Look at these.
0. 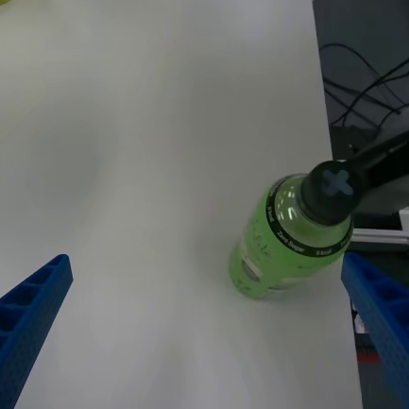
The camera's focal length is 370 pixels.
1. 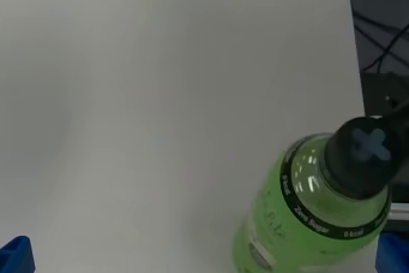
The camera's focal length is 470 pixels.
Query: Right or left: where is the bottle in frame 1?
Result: Right.
